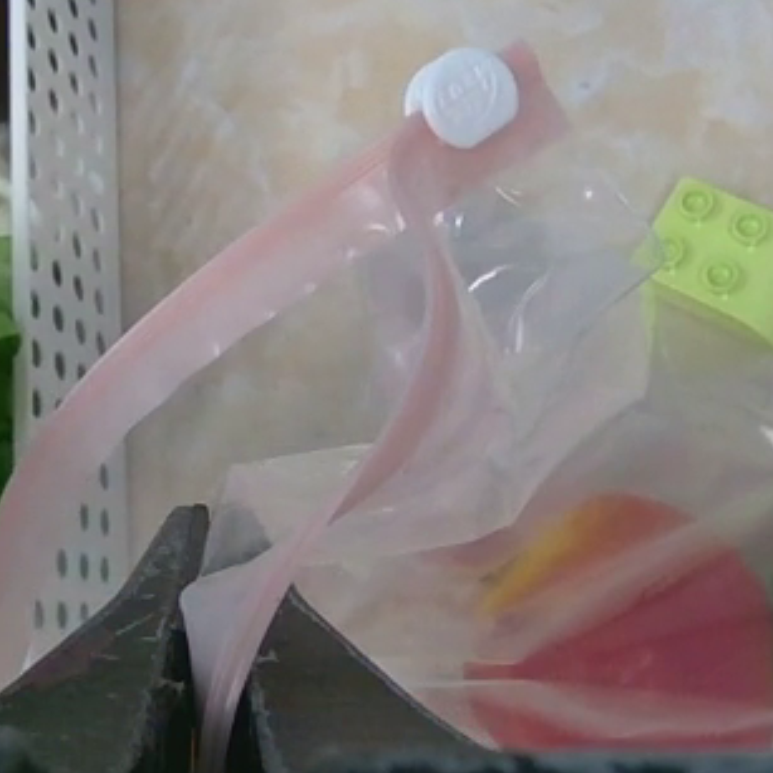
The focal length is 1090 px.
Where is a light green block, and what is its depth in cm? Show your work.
Position in the image: (741, 258)
Opposite edges: (711, 317), (761, 207)
Size in the image = √((761 − 711)² + (317 − 207)²) = 121 px
Actual size ≈ 3.5 cm
Depth = focal length × actual size / size in the image = 1090 × 3.5 / 121 = 31.5 cm
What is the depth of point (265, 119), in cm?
39.0
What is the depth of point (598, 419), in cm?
31.9
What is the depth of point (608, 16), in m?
0.354
